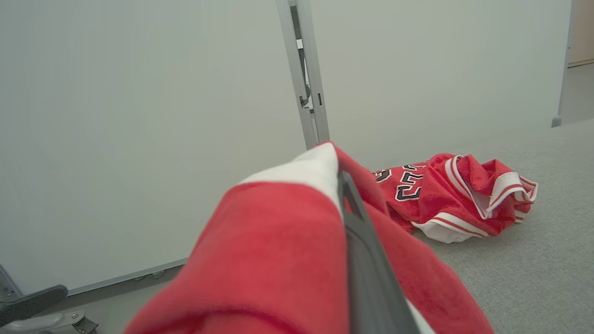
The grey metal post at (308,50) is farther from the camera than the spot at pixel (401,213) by forty centimetres.
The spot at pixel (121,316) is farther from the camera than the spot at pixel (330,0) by twelve centimetres.
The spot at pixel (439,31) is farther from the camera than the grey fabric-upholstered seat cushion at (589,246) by fifty-two centimetres.
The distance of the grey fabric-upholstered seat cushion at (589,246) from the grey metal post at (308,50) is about seventy centimetres.
